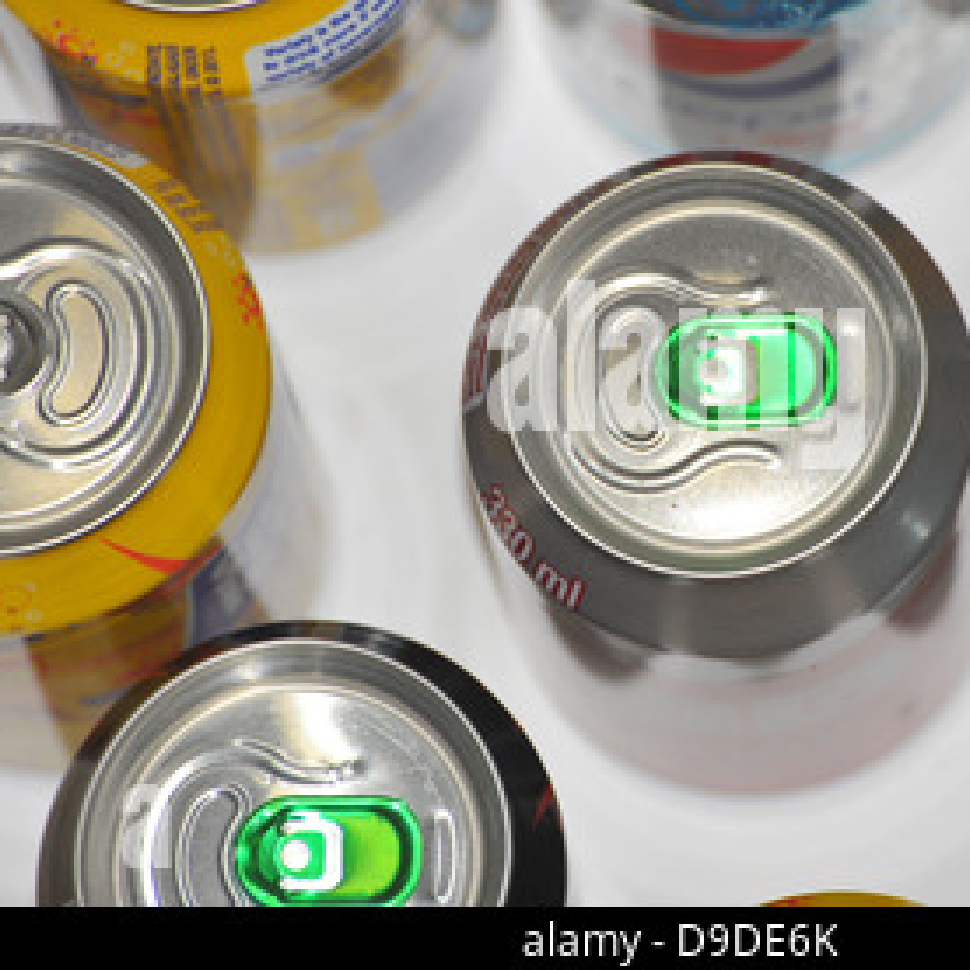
Before the grasp: does the green pull tab located at <330, 852> fit within a 3.3 centimeters grip aperture?
Yes
Checking: how far is the green pull tab located at <330, 852> from my camera right now?
43.9 centimeters
What's the length of the vector from the can rim located at <789, 569> to the aluminum can located at <723, 463>?
1.8 centimeters
What's the physical length of the green pull tab located at <330, 852>?
2.4 centimeters
What distance separates the can rim located at <789, 569> from the camera?
43.7 centimeters
